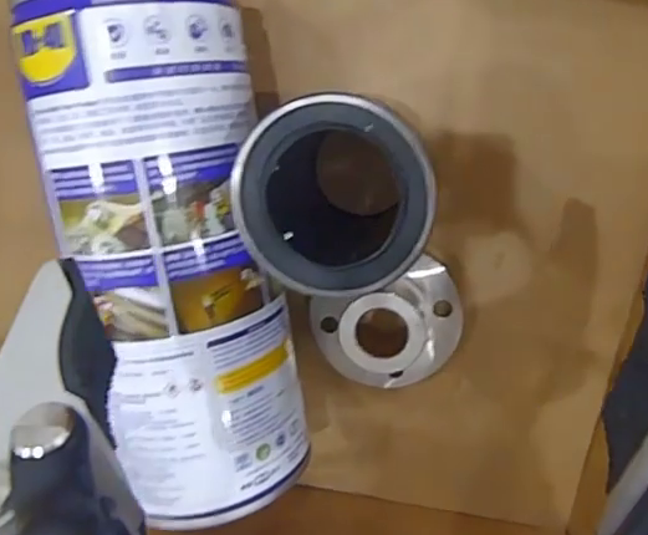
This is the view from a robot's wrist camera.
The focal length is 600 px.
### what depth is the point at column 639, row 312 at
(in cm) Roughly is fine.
21 centimeters

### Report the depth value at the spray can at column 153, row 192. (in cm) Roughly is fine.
16 centimeters

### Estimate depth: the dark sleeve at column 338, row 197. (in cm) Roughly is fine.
21 centimeters

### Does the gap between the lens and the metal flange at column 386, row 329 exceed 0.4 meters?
no

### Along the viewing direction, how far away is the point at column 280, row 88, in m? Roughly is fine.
0.21 meters

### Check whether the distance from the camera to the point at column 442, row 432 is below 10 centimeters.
no

